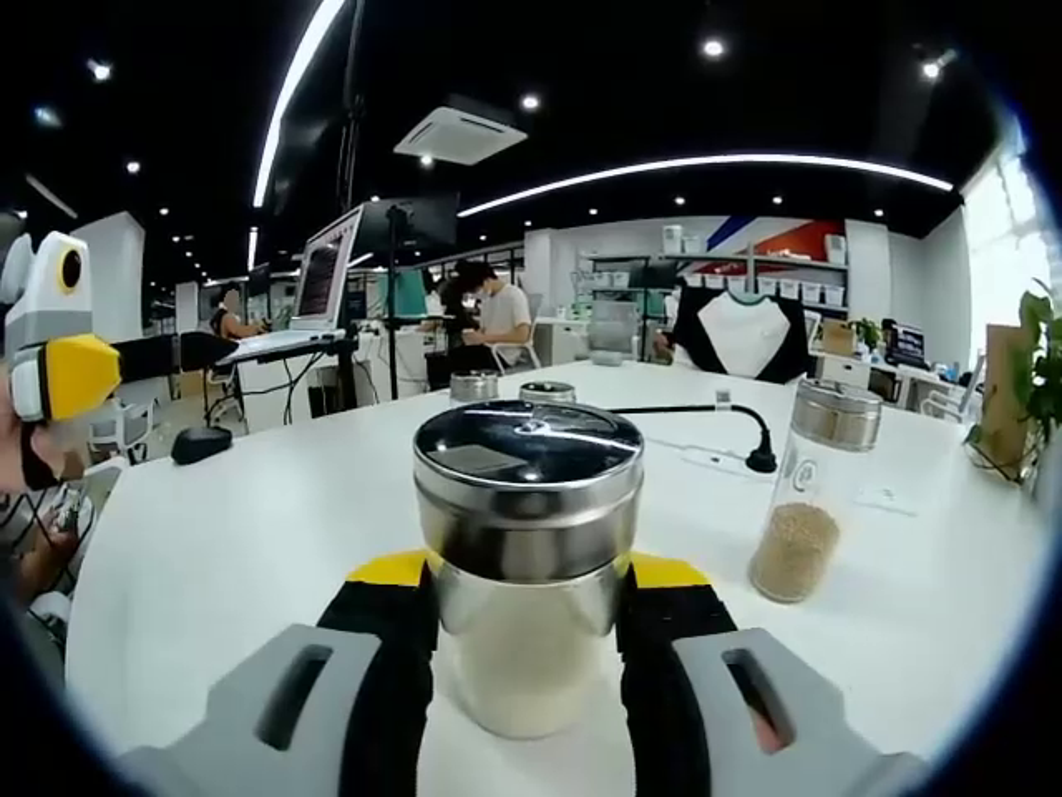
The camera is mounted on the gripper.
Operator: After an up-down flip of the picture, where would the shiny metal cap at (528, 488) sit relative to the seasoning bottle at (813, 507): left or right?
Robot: left
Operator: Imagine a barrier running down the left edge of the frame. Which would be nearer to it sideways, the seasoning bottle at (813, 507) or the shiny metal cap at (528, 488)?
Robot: the shiny metal cap
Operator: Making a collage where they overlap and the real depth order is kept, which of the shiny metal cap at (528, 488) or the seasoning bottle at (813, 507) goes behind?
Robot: the seasoning bottle
